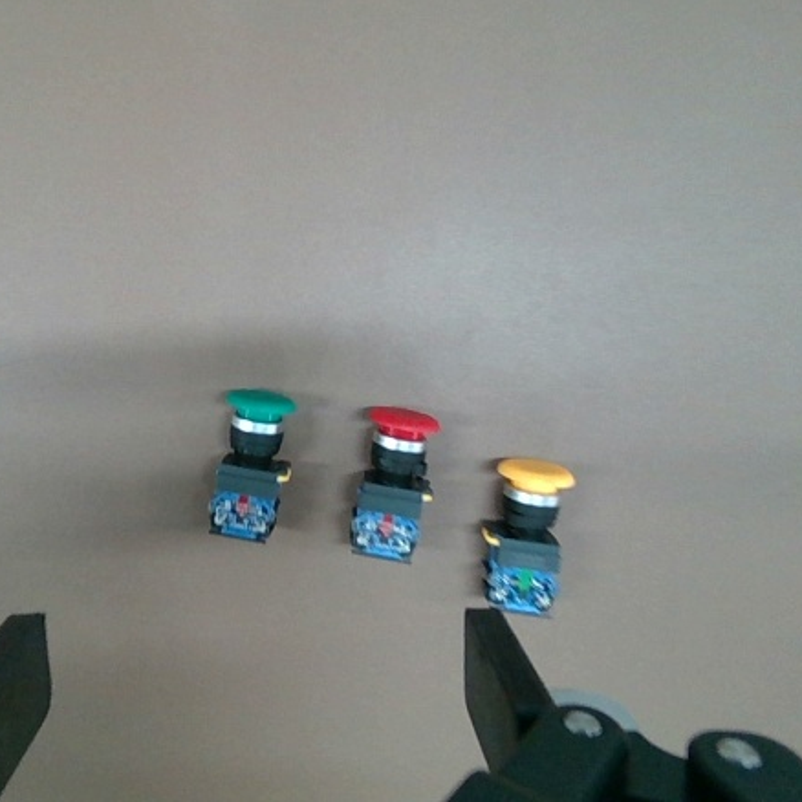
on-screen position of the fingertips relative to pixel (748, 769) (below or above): above
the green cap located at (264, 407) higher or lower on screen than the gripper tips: higher
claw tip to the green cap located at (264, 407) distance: 21.2 cm
